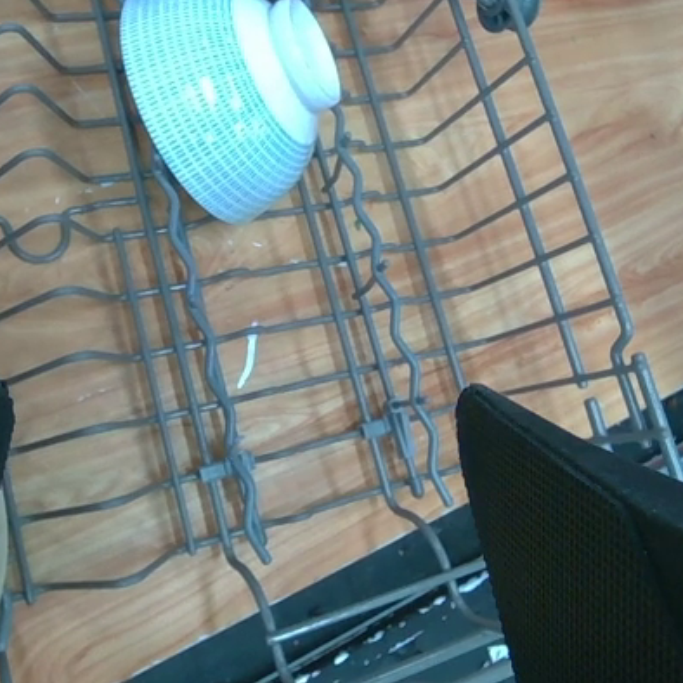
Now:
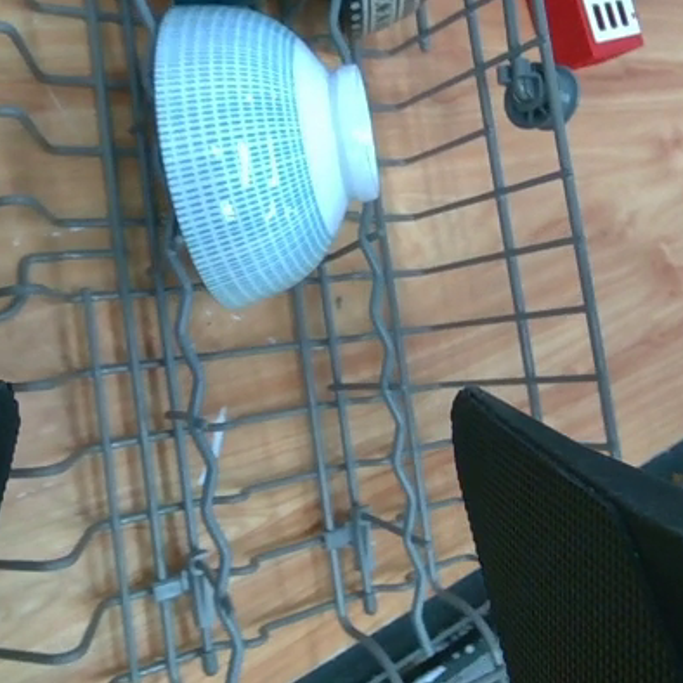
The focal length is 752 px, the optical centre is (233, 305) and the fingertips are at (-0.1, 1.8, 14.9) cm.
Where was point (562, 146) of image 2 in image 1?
[524, 37]
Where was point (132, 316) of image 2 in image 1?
[160, 249]
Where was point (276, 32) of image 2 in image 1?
out of view
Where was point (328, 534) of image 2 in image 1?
[366, 425]
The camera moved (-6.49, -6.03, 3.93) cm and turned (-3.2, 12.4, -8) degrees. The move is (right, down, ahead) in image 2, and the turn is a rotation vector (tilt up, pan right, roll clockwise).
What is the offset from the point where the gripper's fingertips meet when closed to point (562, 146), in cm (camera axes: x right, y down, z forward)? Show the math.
Same point in image 1: (524, 37)
Lens distortion: small
Corrected for the turn = (524, 37) rotated by (3.2, -12.4, 8) degrees = (388, 38)
Shift in x = 388 - 562 = -174 px
Pixels from centre = 388 - 233 = 155 px
Depth = (focal length * move right - pixels from centre * move ahead) / shift = (752 * (-6.49) - 155 * 3.93) / (-174) = (-4880.48 - 609.15) / (-174) = -5489.63 / (-174) = 31.5 cm
Right of the camera ≈ 14.0 cm
Down from the camera ≈ -6.7 cm
From the fingertips = (right, down, depth) - fingertips = (14.0, -6.7, 31.5) - (-0.1, 1.8, 14.9) = (14.1, -8.5, 16.6) cm
If I closed now, would that point be between the fingertips? no
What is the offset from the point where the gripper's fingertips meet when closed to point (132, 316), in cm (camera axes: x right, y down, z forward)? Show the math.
Same point in image 1: (160, 249)
Lens distortion: small
Corrected for the turn = (160, 249) rotated by (3.2, -12.4, 8) degrees = (1, 181)
Shift in y = 181 - 316 = -135 px
Pixels from centre = 181 - 305 = -124 px
Depth = (focal length * move down - pixels from centre * move ahead) / shift = (752 * (-6.03) - (-124) * 3.93) / (-135) = (-4534.56 - (-487.32)) / (-135) = -4047.24 / (-135) = 30.0 cm
Right of the camera = (x - centre x) * depth / focal length = (132 - 233) * 30.0 / 752 = -4.0 cm
Down from the camera = (y - centre y) * depth / focal length = (316 - 305) * 30.0 / 752 = 0.4 cm
From the fingertips = (right, down, depth) - fingertips = (-4.0, 0.4, 30.0) - (-0.1, 1.8, 14.9) = (-3.9, -1.4, 15.1) cm
If I closed now, would that point be between the fingertips? no
